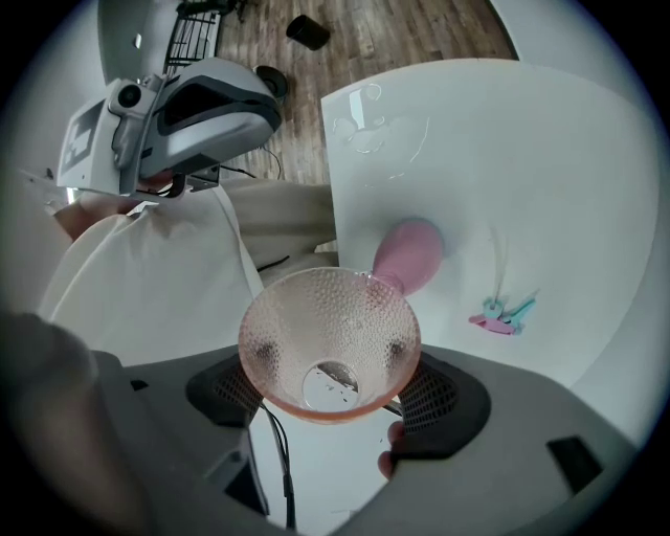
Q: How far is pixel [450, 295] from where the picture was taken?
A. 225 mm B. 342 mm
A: A.
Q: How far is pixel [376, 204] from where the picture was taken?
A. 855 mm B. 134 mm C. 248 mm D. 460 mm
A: C.
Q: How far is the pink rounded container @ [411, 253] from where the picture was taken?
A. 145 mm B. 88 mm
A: A.
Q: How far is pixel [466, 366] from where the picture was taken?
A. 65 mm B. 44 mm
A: B.
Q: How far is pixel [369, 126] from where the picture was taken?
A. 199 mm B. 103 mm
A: A.
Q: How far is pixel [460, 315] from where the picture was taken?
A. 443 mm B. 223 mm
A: B.
